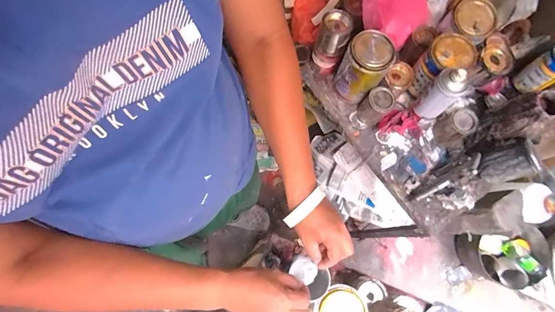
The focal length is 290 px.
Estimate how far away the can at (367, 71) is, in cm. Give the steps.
Edges: (385, 35), (340, 98)
Physical span ≈ 19.0 cm
Apparent span = √((385 − 340)² + (98 − 35)²) = 77 px
Depth = focal length × physical span / apparent span = 290 × 19.0 / 77 = 71.6 cm
